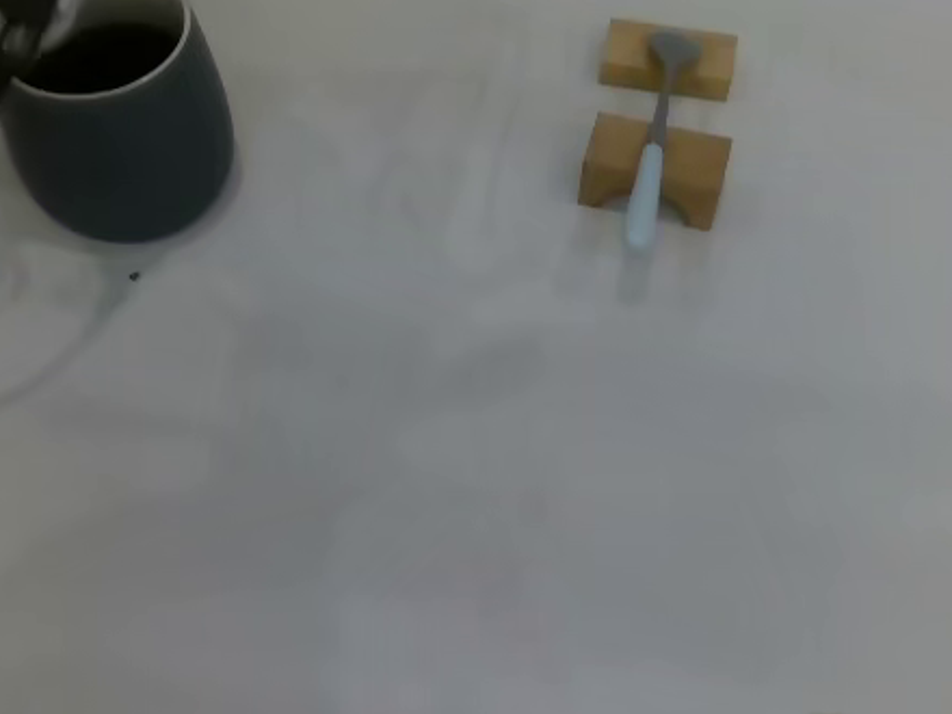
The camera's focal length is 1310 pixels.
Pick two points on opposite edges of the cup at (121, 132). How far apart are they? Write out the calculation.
Real size ≈ 10.5 cm
Edge pixels: (56, 221), (200, 26)
Size in the image = sqrt((200 - 56)^2 + (221 - 26)^2) = 242 px
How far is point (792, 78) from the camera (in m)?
0.617
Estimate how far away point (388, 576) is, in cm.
49.3
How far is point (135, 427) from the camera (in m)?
0.525
